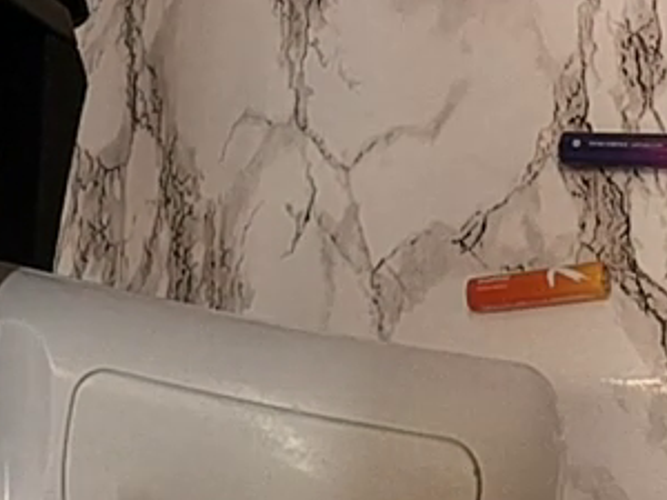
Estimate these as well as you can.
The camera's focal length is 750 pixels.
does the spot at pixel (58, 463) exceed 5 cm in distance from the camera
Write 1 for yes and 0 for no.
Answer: 1
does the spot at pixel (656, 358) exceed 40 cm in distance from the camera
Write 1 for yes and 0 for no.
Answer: 0
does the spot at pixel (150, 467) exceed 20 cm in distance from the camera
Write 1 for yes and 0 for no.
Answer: 0
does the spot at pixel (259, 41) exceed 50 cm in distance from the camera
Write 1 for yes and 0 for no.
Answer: 0
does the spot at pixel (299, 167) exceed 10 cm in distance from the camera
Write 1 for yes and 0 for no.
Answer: 1
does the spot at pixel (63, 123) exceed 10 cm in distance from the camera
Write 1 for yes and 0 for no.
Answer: 1
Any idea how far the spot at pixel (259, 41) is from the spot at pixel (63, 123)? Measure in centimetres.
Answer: 19.3 cm.
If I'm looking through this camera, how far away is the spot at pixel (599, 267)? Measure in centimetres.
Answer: 20.3 cm.
